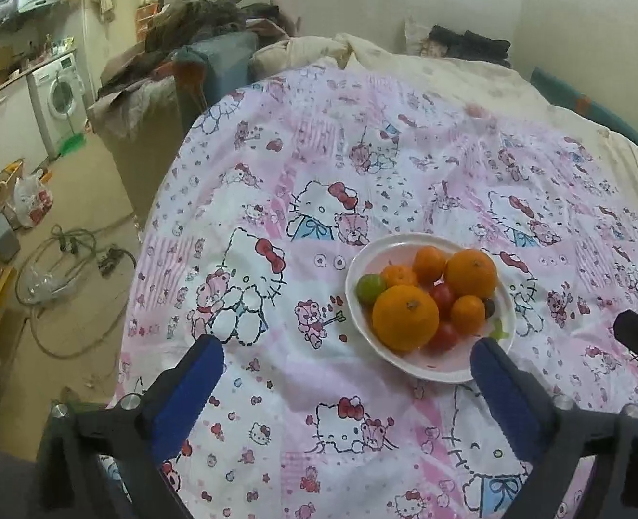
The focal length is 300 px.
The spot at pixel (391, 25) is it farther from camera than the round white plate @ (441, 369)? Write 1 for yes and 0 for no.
1
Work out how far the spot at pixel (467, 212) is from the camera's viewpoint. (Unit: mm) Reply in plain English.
The spot at pixel (467, 212) has a depth from the camera of 421 mm.
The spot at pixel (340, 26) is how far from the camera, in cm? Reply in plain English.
From the lens, the spot at pixel (340, 26) is about 119 cm away.
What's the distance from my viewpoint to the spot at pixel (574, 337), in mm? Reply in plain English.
The camera is separated from the spot at pixel (574, 337) by 280 mm.
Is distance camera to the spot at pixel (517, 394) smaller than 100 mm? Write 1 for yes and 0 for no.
1
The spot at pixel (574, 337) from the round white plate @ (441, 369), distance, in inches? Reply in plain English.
The straight-line distance between the spot at pixel (574, 337) and the round white plate @ (441, 369) is 9 in.
